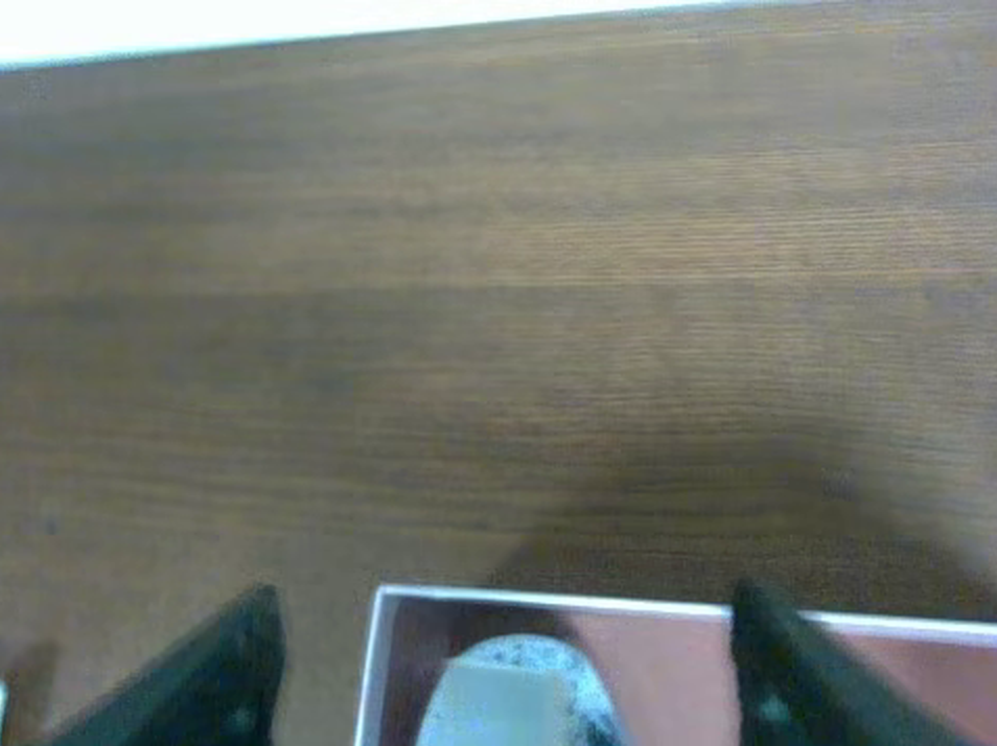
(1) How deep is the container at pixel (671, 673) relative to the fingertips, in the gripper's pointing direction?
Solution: 3.4 in in the pointing direction.
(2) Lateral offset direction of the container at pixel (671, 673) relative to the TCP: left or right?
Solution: Right, as far as I can tell.
